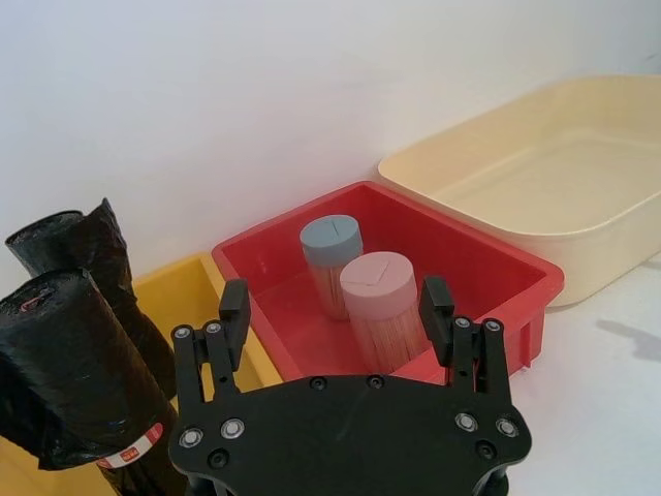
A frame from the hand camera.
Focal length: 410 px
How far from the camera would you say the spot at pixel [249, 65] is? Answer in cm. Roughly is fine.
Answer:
The spot at pixel [249, 65] sits about 38 centimeters away.
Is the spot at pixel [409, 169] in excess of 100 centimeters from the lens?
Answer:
No
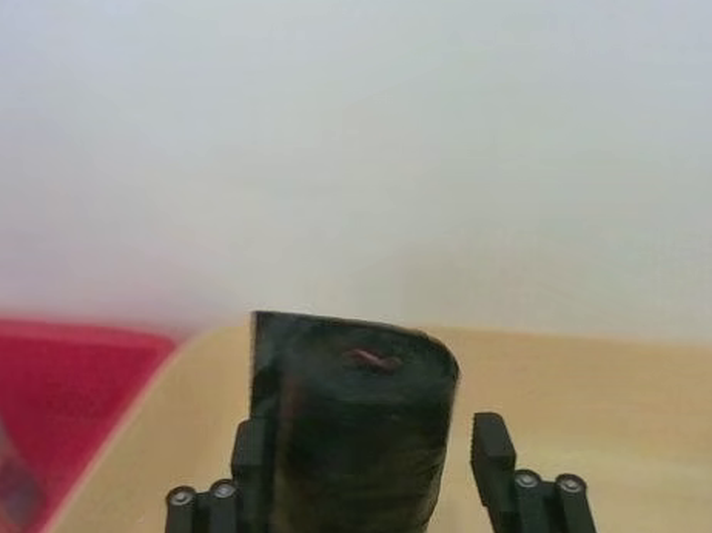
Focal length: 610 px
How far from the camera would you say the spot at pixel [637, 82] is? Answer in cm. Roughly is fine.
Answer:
The spot at pixel [637, 82] sits about 24 centimeters away.
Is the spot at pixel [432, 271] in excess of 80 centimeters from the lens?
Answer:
No
